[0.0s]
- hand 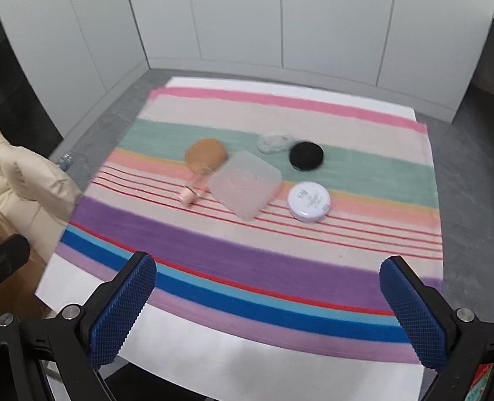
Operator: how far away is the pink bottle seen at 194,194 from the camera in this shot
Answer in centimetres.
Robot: 37.0 cm
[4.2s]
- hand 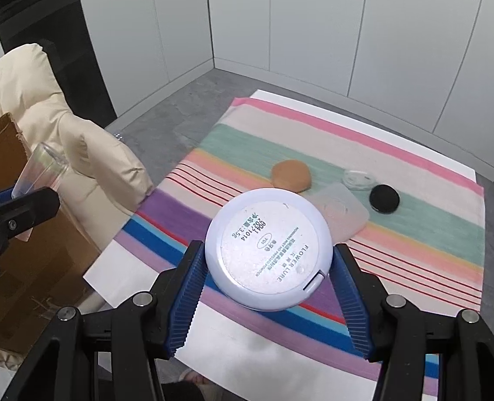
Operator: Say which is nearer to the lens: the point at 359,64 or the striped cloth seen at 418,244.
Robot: the striped cloth seen at 418,244
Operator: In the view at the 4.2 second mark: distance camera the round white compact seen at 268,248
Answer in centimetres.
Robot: 11.3 cm
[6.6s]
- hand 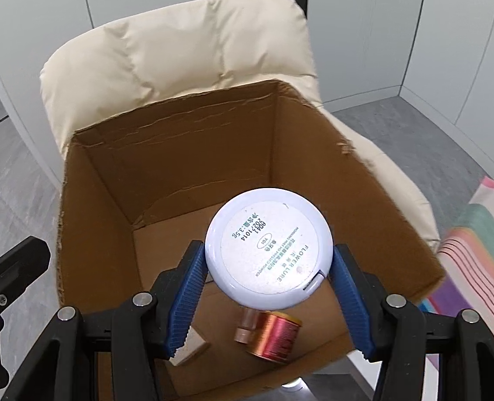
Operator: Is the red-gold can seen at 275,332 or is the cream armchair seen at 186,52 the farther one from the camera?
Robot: the cream armchair
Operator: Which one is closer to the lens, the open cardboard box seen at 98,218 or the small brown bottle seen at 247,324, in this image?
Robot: the open cardboard box
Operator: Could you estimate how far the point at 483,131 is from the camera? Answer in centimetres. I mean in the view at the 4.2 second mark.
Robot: 83.6 cm
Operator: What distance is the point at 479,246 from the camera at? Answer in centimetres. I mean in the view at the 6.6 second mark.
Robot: 32.8 cm
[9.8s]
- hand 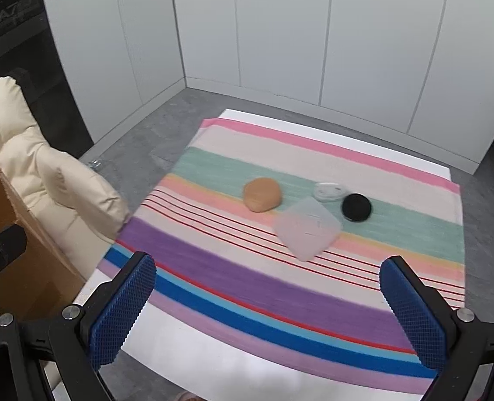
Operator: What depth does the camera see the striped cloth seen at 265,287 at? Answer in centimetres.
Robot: 35.6 cm
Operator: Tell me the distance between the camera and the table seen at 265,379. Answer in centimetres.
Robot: 27.8 cm
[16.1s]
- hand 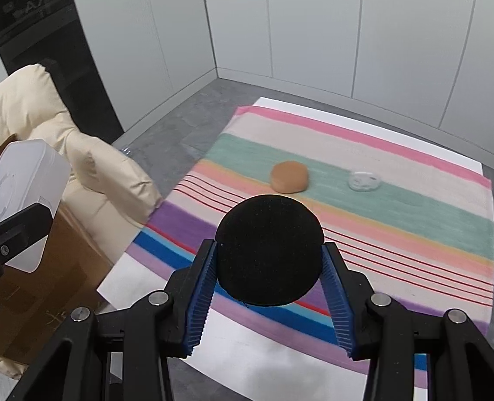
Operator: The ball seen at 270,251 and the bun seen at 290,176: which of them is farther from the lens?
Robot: the bun
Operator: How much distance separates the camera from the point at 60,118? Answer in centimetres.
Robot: 53.0 cm
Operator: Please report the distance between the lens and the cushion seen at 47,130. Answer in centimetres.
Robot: 51.6 cm
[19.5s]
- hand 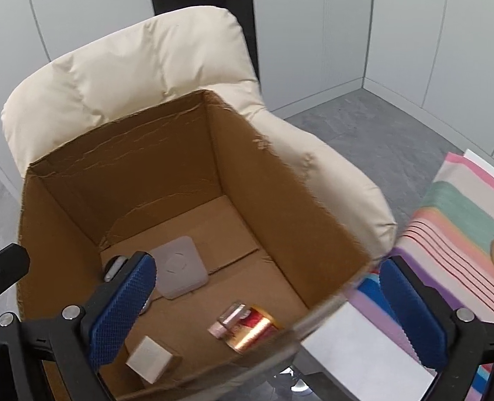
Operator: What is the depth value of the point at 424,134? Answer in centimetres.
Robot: 114.6 cm
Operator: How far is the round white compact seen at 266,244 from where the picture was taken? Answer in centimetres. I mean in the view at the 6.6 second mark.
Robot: 11.3 cm
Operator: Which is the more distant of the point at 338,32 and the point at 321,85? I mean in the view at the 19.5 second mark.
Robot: the point at 321,85
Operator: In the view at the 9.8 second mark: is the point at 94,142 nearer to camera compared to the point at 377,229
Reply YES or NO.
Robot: NO
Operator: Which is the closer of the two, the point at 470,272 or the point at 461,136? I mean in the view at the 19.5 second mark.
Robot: the point at 470,272
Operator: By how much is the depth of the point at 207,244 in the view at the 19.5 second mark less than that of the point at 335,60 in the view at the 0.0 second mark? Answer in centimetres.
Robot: 63.5 cm
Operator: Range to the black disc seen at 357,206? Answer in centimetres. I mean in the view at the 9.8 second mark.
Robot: 41.9 cm
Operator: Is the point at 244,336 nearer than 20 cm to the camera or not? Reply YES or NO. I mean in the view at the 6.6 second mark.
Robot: NO
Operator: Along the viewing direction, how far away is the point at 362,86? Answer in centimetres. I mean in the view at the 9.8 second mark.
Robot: 107.9 cm
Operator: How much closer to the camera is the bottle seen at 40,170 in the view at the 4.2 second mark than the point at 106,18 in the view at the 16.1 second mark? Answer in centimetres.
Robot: 73.6 cm
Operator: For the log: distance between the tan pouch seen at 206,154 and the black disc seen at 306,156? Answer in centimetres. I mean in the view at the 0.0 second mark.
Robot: 15.4 cm
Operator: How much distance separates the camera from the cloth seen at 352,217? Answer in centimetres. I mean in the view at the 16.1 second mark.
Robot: 39.1 cm
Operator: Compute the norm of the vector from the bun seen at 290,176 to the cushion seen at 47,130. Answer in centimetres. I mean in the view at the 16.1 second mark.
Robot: 59.0 cm
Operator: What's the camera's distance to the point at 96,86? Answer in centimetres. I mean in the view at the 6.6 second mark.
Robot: 36.6 cm
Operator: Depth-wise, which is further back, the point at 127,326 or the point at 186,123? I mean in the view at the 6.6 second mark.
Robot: the point at 186,123
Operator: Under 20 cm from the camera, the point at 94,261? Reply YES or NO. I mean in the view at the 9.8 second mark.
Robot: NO
